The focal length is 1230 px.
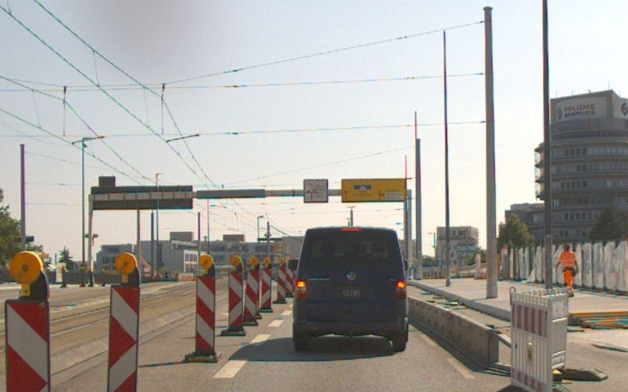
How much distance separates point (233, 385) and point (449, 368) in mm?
3766

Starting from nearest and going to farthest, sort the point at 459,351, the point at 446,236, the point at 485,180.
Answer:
the point at 459,351 → the point at 485,180 → the point at 446,236

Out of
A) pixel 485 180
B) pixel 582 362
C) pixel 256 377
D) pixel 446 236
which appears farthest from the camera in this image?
pixel 446 236

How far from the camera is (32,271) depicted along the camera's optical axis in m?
77.3

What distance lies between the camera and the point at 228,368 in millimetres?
16635

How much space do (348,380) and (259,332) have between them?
992 cm

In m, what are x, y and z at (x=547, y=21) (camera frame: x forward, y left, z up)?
(31.63, -6.04, 4.30)

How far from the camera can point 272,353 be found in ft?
64.0

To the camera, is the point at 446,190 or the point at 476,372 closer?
the point at 476,372

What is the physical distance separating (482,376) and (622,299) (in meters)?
21.5

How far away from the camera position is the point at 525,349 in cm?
1314

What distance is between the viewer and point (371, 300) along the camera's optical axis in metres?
19.0

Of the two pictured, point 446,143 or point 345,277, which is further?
point 446,143

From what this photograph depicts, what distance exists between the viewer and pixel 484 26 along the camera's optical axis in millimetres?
42713

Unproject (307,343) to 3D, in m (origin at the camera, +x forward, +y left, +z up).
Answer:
(19.38, 0.11, -2.24)

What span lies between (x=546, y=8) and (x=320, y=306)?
15.3 meters

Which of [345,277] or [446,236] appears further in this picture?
[446,236]

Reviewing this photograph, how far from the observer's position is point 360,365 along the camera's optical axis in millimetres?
17244

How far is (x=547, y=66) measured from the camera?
31.5m

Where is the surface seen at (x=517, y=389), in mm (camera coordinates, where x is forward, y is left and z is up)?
(13553, -2275, -2057)

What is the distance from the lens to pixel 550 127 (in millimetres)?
31490

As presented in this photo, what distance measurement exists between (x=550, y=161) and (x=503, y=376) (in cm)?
1633

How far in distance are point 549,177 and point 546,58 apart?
294 cm
